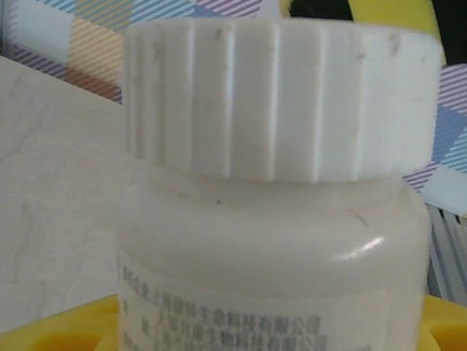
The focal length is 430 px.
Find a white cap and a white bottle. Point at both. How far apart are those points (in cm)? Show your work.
White cap: at (252, 99), depth ≈ 4.5 cm
White bottle: at (273, 235), depth ≈ 4.8 cm
Offset across the image ≈ 1.5 cm
Depth offset = 4.8 - 4.5 = 0.3 cm
Distance = √(offset across the image² + depth offset²) = √(1.5² + 0.3²) = 1.5 cm
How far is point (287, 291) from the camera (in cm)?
4.7
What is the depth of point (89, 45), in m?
0.67
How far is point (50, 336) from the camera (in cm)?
6.6
